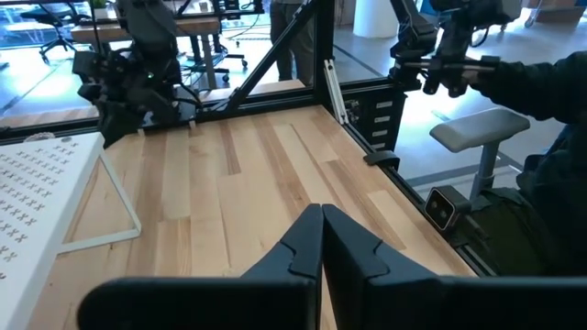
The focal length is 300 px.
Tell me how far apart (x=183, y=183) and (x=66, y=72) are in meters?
4.17

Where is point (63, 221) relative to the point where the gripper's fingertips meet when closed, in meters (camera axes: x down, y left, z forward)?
(0.021, 0.187, 0.115)

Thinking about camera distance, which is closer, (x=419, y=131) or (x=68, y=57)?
(x=419, y=131)

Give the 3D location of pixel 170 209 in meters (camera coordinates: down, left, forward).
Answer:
(0.063, 0.195, 0.460)

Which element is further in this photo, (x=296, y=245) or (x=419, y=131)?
(x=419, y=131)

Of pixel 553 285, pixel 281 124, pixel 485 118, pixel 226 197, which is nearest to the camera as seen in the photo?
pixel 553 285

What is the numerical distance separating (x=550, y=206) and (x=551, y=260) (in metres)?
0.10

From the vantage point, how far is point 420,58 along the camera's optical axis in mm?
763

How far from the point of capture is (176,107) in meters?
0.68

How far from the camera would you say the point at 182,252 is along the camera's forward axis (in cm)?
39.3

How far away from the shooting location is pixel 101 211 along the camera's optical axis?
460 mm

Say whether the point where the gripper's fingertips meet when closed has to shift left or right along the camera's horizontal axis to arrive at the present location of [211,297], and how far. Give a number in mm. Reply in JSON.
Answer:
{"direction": "left", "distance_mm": 20}

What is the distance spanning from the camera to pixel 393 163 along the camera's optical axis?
1.774ft

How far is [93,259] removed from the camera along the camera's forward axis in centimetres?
38.6

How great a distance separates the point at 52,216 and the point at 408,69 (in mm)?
799

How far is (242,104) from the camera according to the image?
2.424 feet

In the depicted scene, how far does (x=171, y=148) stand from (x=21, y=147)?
30.5 centimetres

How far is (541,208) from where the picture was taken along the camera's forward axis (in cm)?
60.2

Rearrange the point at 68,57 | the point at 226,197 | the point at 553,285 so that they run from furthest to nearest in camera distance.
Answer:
the point at 68,57 > the point at 226,197 > the point at 553,285

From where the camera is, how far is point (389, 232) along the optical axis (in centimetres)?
41.0

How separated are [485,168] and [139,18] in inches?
35.28

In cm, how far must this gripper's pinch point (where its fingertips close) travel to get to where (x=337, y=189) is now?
38.3

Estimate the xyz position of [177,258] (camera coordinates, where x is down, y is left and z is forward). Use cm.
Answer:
(11.7, 15.4, 38.5)

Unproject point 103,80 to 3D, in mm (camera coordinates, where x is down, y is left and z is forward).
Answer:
(-129, 280, 429)

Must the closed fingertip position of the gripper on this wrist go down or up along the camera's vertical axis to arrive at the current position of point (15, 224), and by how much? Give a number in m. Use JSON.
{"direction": "down", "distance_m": 0.022}

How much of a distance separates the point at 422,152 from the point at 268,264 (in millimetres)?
2173

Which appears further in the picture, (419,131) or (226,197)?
(419,131)
